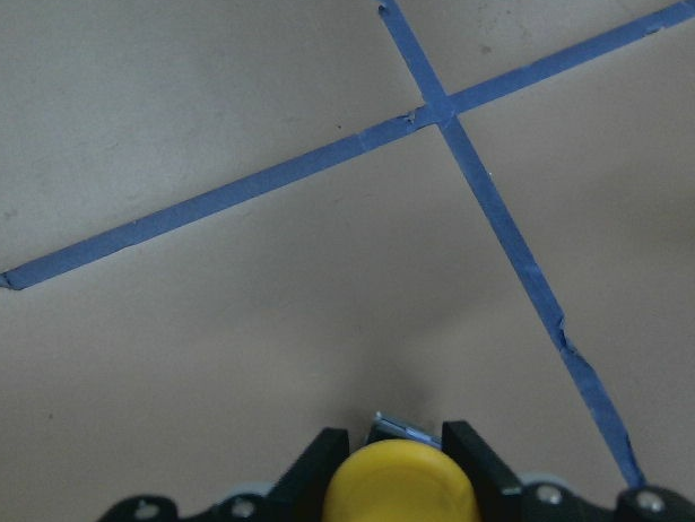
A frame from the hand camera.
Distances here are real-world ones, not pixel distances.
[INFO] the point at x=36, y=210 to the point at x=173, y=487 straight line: 12.7 cm
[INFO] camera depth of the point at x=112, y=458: 20.0 cm
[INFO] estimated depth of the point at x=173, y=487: 19.8 cm
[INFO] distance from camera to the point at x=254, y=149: 23.0 cm
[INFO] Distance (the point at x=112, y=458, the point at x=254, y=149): 13.6 cm
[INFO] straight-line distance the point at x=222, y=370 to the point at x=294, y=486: 10.1 cm
